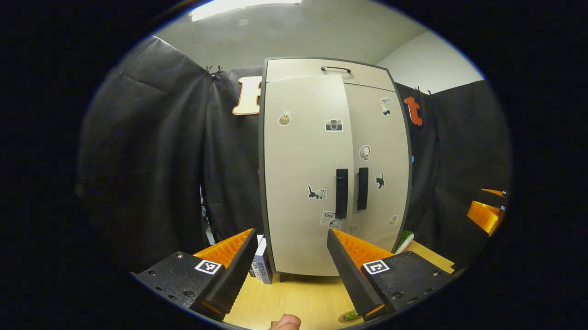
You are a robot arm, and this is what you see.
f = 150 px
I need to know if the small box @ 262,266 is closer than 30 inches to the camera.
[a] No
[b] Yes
b
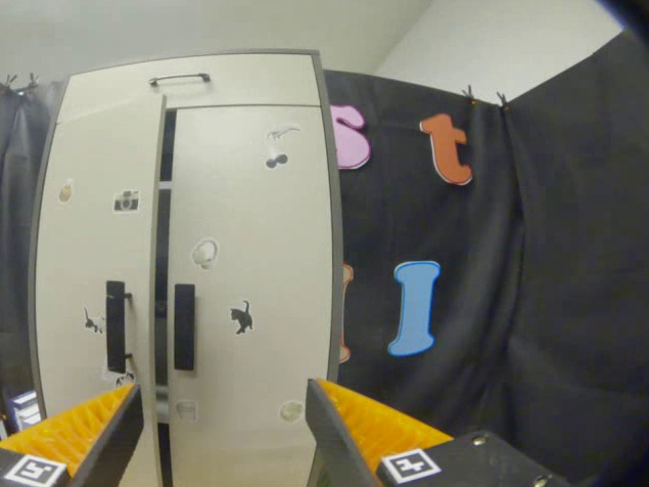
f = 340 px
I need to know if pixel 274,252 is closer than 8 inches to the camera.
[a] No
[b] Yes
a
